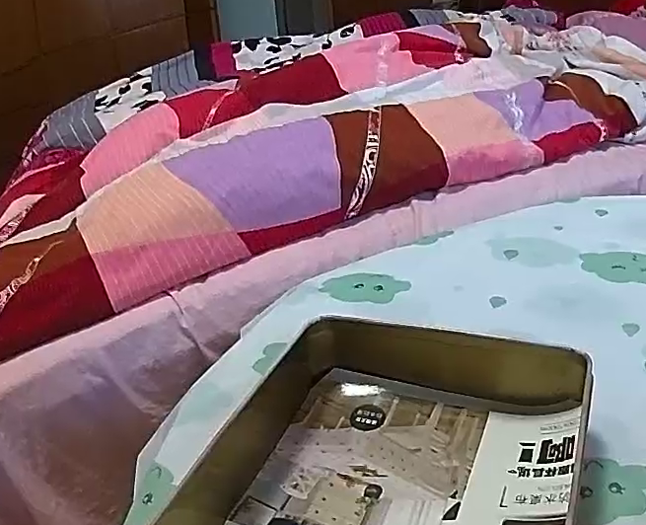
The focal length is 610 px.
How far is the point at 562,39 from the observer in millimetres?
1400

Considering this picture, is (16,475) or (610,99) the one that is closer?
(16,475)

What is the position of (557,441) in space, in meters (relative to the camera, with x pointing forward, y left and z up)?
(0.267, -0.111, -0.086)

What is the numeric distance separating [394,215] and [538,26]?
131.2cm

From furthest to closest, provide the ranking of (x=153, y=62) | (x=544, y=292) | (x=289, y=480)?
(x=153, y=62) → (x=544, y=292) → (x=289, y=480)

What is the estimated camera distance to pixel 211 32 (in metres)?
2.91

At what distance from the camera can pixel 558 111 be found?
3.637 feet

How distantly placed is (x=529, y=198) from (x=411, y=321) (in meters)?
0.66

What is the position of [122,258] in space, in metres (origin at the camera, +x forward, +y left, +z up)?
(0.820, 0.283, 0.014)

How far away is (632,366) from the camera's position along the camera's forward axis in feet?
1.02

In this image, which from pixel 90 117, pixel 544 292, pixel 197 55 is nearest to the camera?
pixel 544 292

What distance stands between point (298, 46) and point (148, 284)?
59.45 inches

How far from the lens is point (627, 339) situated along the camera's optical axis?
333 mm

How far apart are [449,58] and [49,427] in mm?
1108

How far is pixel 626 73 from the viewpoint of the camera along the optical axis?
1.20 meters

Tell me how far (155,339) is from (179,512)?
23.21 inches

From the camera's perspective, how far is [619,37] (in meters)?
1.38

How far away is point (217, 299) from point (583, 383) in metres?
0.62

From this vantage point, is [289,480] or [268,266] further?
[268,266]

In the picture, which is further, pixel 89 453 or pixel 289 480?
pixel 89 453

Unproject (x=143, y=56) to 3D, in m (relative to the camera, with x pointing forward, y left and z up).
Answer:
(3.038, 1.013, 1.096)

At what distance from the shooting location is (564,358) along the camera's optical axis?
0.887 feet

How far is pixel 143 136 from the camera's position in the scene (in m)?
1.08
